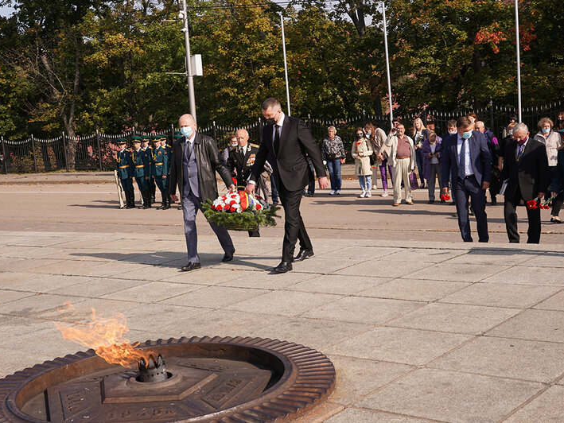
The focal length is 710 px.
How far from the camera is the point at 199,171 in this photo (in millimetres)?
8149

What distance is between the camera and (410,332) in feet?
16.1

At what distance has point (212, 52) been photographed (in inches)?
1521

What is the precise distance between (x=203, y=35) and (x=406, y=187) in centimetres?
2884

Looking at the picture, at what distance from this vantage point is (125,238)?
36.1ft

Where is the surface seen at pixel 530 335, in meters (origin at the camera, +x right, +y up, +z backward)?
(1.61, -0.80, -4.65)

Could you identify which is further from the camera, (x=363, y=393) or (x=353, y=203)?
(x=353, y=203)

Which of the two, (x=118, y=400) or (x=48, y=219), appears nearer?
(x=118, y=400)

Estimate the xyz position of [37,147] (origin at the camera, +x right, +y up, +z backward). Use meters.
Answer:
(-13.97, 3.66, -40.51)

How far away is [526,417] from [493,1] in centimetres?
3012

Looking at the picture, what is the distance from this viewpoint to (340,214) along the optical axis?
14507 mm

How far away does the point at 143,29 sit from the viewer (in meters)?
41.0

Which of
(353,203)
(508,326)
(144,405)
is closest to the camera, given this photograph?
(144,405)

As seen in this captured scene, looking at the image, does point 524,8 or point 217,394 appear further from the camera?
point 524,8

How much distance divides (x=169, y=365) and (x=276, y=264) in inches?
148

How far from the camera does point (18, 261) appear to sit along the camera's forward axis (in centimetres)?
949

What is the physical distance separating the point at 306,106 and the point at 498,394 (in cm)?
3511

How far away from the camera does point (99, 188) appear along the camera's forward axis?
26.6 meters

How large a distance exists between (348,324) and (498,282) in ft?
5.65

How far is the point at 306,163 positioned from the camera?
7857 mm

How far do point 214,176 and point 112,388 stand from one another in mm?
4748

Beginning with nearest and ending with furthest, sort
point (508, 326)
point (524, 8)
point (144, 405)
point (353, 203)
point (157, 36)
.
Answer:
1. point (144, 405)
2. point (508, 326)
3. point (353, 203)
4. point (524, 8)
5. point (157, 36)

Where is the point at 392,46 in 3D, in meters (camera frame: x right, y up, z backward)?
(5.31, 7.92, -34.28)
